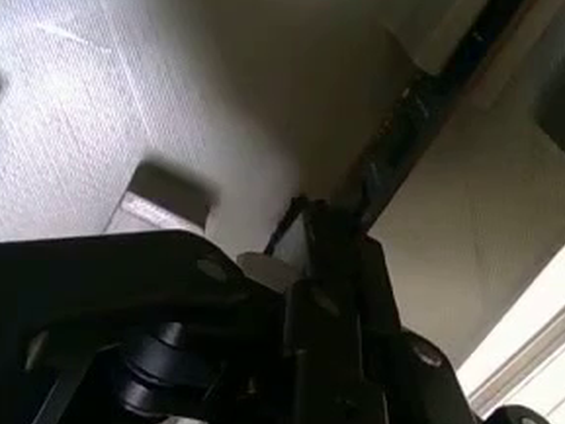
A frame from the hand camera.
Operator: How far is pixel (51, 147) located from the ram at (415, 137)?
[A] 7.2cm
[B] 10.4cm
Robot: A
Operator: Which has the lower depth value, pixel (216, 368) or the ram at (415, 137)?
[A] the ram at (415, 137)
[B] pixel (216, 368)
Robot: B
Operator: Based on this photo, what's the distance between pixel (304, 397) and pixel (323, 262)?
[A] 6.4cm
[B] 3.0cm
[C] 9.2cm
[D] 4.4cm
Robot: D
